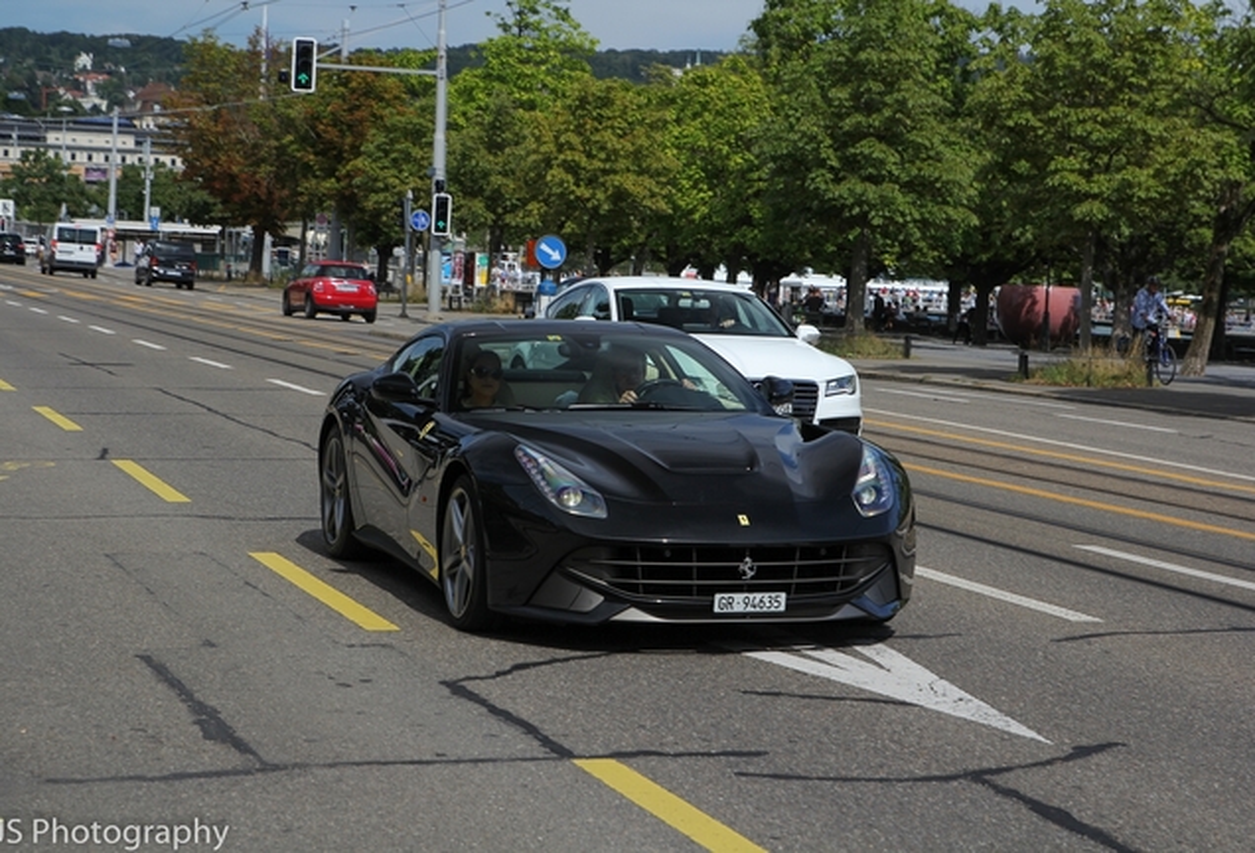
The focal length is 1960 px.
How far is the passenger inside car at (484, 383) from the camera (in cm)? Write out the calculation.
Opposite edges: (487, 350), (487, 408)
Physical size ≈ 25.5 cm
Apparent size = 408 - 350 = 58 px
Depth = focal length * physical size / apparent size = 1960 * 25.5 / 58 = 861.7 cm
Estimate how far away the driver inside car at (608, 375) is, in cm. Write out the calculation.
Opposite edges: (579, 403), (644, 355)
Physical size ≈ 35.4 cm
Apparent size = sqrt((644 - 579)^2 + (403 - 355)^2) = 81 px
Depth = focal length * physical size / apparent size = 1960 * 35.4 / 81 = 856.6 cm
